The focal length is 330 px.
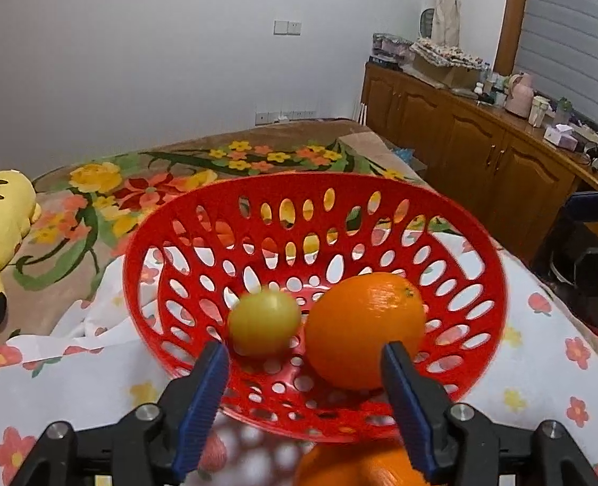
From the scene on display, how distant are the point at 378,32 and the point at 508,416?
2.31 meters

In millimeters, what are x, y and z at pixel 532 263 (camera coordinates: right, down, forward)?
(1043, 75, 1185)

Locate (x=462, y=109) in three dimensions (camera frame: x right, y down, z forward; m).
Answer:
(0.796, -0.670, 1.373)

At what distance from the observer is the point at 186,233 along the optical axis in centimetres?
24.2

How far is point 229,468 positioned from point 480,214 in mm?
1595

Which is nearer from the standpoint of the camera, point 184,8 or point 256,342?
point 256,342

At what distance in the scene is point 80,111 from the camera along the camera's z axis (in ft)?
4.75

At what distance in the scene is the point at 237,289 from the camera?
272mm

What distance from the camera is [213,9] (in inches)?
55.95

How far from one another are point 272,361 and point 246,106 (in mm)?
1934

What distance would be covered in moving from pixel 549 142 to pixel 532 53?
2.335 feet

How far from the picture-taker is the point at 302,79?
1915 mm

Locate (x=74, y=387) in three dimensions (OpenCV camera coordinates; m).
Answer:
(-0.179, 0.110, 0.195)

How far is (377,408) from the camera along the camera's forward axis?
18.1cm

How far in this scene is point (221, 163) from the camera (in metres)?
1.08

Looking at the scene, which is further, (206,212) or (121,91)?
(121,91)

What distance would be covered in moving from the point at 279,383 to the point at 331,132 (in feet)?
4.09

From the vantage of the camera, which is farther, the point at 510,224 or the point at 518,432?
the point at 510,224

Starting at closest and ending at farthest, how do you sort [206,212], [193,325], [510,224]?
1. [193,325]
2. [206,212]
3. [510,224]

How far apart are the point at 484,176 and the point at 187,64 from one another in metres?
1.68

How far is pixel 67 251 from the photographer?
26.75 inches

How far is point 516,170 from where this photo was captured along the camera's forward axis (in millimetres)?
1168

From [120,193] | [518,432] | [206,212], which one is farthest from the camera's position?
[120,193]
